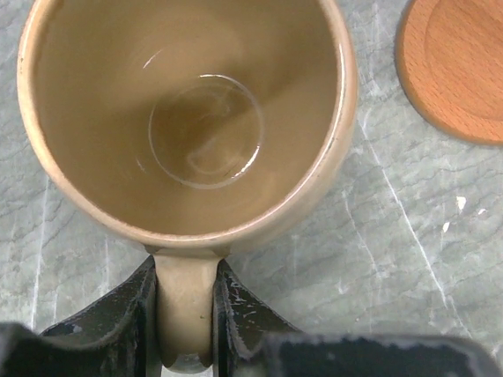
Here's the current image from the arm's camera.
depth of the tan cup
Write numbers in words.
One hundred seventy millimetres.
distance left right from fingers to the tan cup? Write numbers in words.
Three millimetres to the left.
